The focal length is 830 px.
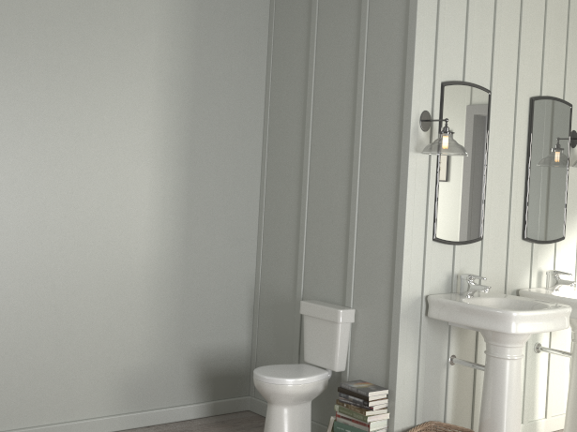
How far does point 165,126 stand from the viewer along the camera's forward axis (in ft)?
15.4

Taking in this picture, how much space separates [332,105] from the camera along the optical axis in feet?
15.6

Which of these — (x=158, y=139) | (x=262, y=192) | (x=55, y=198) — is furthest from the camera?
(x=262, y=192)

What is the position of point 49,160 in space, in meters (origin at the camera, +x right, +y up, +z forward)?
(-1.25, 0.29, 4.24)

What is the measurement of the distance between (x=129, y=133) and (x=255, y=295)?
1352mm

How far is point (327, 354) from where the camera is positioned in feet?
15.1

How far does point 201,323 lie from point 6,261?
1313 mm

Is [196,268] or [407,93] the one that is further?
[196,268]

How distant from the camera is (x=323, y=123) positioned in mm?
4798

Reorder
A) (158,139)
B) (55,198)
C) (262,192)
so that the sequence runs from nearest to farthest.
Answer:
1. (55,198)
2. (158,139)
3. (262,192)

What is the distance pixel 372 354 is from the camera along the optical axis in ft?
14.8

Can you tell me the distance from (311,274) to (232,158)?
853 mm

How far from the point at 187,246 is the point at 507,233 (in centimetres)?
185

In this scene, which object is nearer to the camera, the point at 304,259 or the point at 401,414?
the point at 401,414

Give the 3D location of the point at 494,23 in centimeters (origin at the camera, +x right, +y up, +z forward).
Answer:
(114, 107, 471)

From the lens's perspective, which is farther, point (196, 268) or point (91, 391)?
point (196, 268)

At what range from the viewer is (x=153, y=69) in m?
4.63

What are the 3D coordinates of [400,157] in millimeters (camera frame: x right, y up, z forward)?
(574, 303, 4370)

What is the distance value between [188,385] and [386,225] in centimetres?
155

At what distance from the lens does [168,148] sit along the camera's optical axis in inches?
186

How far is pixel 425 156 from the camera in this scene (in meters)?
4.41

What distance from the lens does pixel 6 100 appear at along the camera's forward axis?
406 centimetres

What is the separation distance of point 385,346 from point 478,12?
6.18ft
